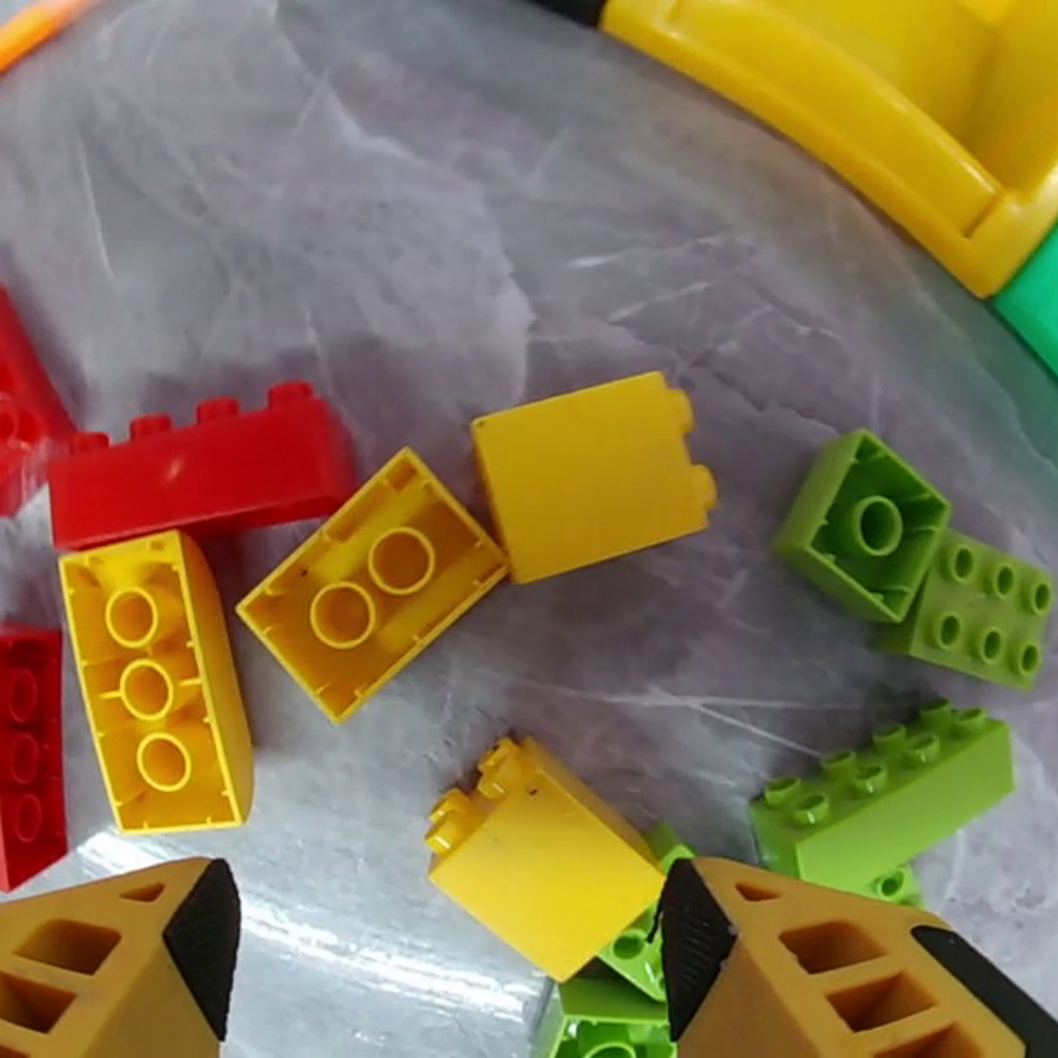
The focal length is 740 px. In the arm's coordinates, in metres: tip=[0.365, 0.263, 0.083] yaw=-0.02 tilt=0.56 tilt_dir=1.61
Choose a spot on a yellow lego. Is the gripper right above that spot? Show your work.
Yellow lego: pixel (542, 858)
Spot straight below the gripper: (468, 801)
Offset right in the image ≈ 0.014 m
Offset up in the image ≈ -0.010 m
Image right, in the arm's axes = (cos(yaw), sin(yaw)) = (cos(-0.02), sin(-0.02)) = (1.000, -0.020)
Image up, in the arm's axes = (-sin(yaw), cos(yaw)) = (0.020, 1.000)
Move = offset right × image right + offset up × image up = 0.014 × (1.000, -0.020) + (-0.010) × (0.020, 1.000) = (0.014, -0.010) m
Goal = tip + move = (0.365, 0.263) + (0.014, -0.010) = (0.379, 0.253) m
Length of the move = √(0.014² + (-0.010)²) = 0.017 m
Lined up (within 0.02 m)? 0.017 < 0.02, so yes
